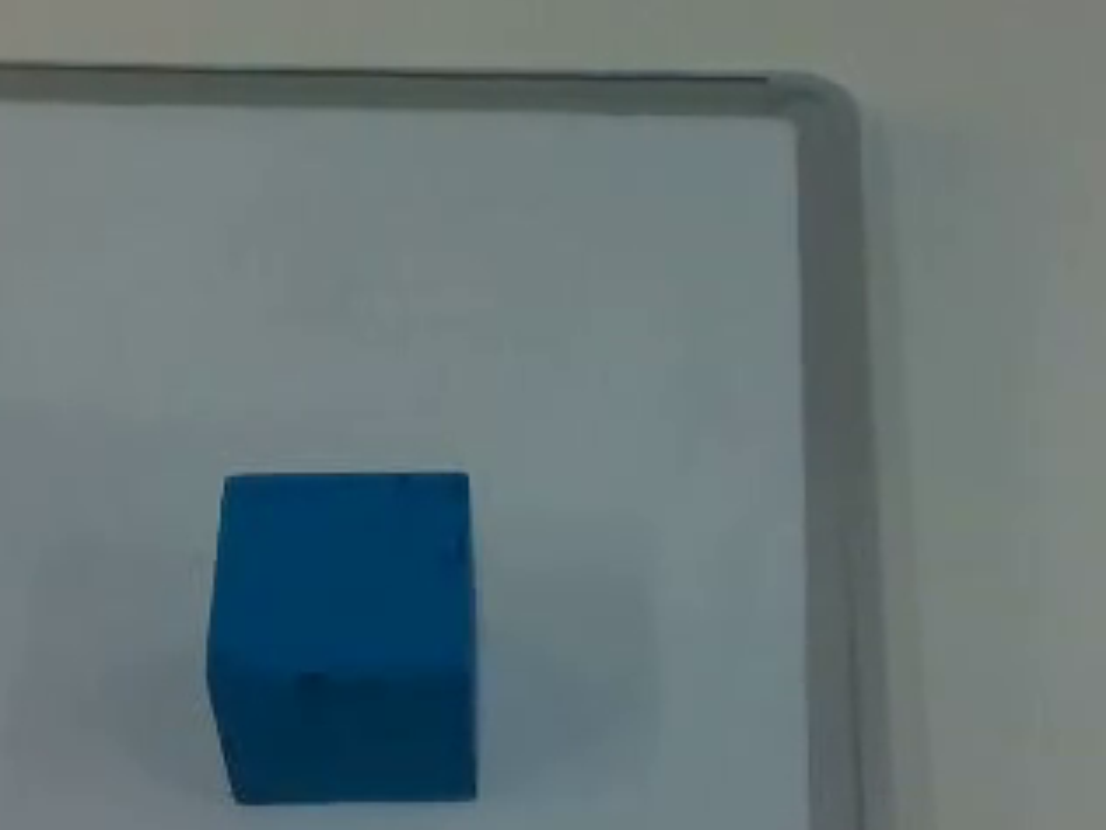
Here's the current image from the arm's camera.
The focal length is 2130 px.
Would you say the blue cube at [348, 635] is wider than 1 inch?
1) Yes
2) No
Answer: 1
